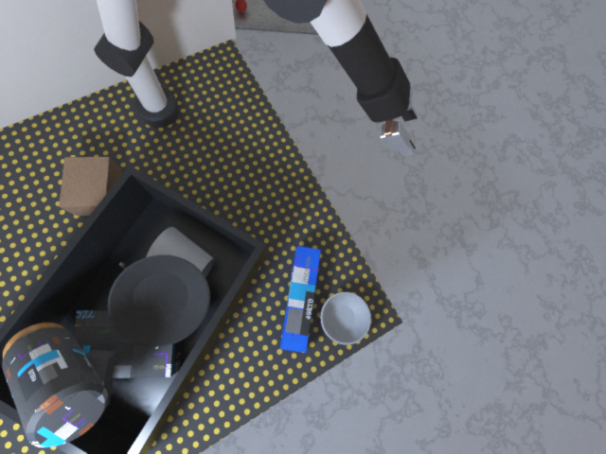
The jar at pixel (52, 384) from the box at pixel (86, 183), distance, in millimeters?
About 351mm
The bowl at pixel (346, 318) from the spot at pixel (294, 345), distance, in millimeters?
About 116mm
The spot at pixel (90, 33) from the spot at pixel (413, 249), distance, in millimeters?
About 1358mm
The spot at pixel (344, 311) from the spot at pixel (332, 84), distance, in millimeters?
About 1370mm
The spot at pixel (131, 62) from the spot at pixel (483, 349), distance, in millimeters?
About 1601mm
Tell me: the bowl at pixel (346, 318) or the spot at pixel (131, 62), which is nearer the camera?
The spot at pixel (131, 62)
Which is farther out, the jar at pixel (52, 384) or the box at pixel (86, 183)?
The box
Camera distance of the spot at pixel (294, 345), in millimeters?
About 602mm
